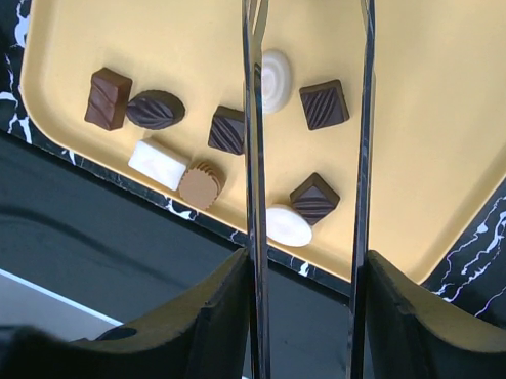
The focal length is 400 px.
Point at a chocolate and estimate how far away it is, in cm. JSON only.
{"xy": [110, 87], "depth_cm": 25.1}
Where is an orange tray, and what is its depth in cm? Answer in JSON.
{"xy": [486, 44], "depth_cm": 23.3}
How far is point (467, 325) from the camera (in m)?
0.078
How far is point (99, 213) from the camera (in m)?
0.309
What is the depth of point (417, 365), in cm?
7.4
